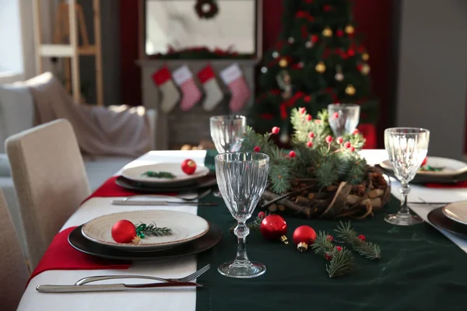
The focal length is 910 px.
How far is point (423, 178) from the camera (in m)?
1.964
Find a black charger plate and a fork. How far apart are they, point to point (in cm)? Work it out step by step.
Black charger plate: pixel (149, 255), depth ≈ 141.1 cm
Fork: pixel (148, 277), depth ≈ 133.5 cm
Offset in the image plane ≈ 2.6 cm
Depth offset = 141.1 − 133.5 = 7.6 cm
Distance = √(offset in the image plane² + depth offset²) = √(2.6² + 7.6²) = 8.0 cm
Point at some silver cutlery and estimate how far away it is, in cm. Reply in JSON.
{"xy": [109, 287], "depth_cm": 131.8}
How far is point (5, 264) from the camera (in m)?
1.690
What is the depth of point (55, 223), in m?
1.966
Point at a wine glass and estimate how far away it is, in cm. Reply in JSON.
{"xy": [241, 204], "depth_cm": 135.7}
